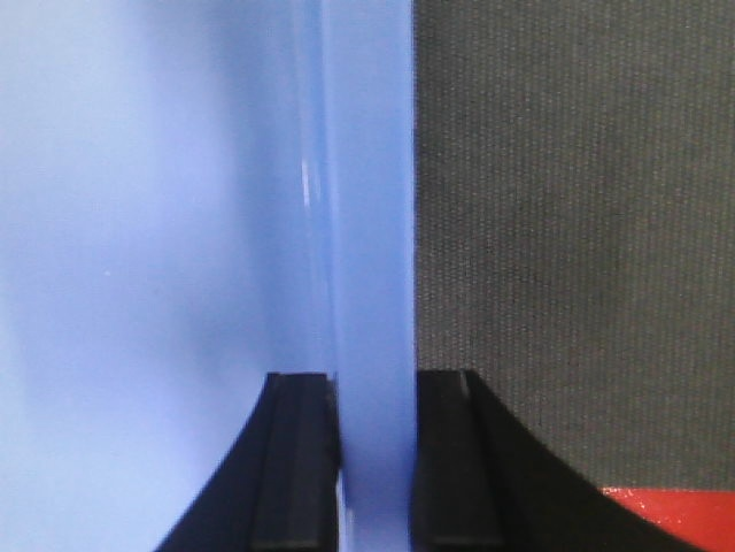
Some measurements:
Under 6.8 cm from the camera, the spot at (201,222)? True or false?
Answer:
False
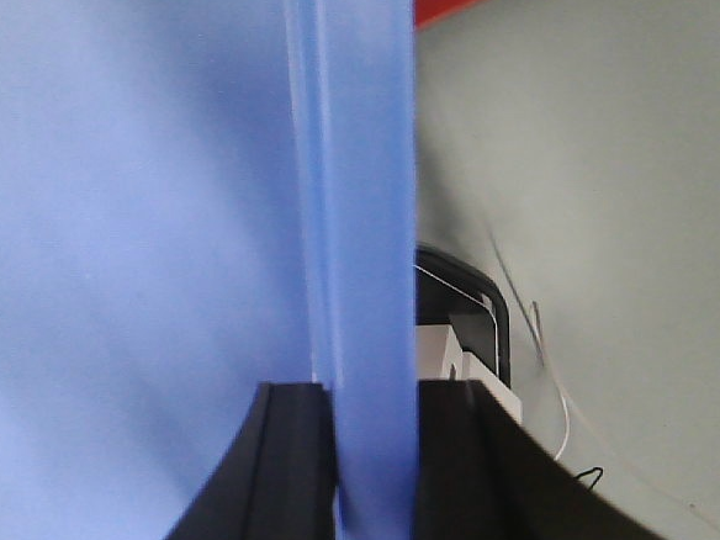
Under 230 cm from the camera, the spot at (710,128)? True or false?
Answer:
True
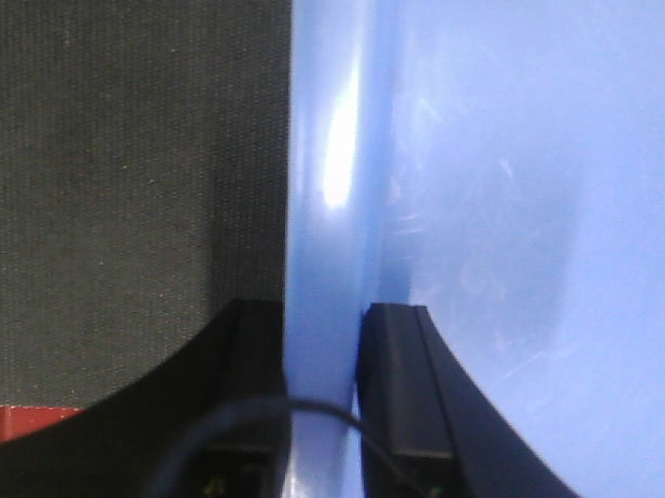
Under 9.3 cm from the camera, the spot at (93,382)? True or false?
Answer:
False
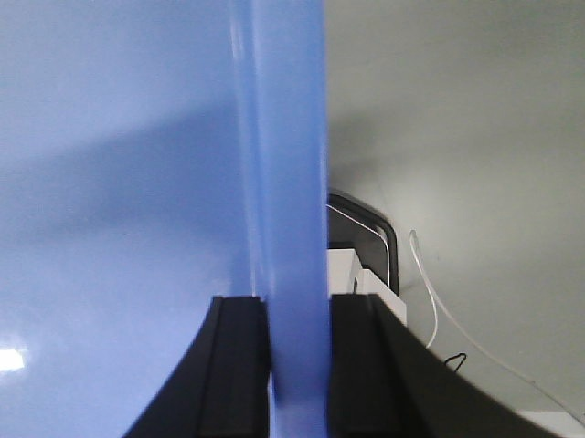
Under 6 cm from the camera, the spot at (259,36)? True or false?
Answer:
False
